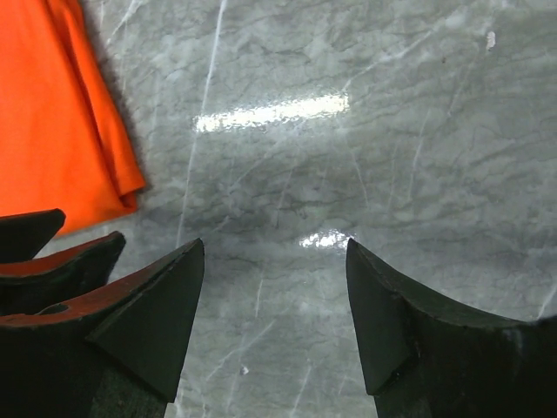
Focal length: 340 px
Question: Tell me how much farther the gripper must advance to line up with the smooth orange cloth at x=68, y=160. (in centimetres) Digits only.
Answer: 11.4

Question: Which way should I jog the tool to line it up with the smooth orange cloth at x=68, y=160, left or right?
Answer: left

